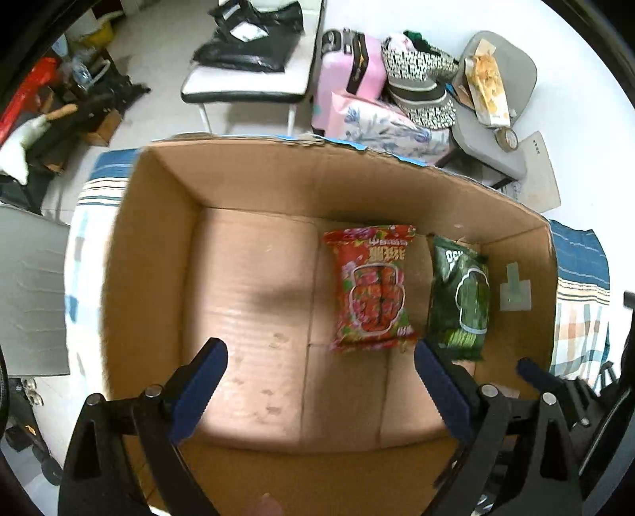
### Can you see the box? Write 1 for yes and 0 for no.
1

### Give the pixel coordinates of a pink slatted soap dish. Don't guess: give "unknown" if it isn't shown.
unknown

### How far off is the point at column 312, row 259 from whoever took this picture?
218 millimeters

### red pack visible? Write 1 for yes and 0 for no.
1

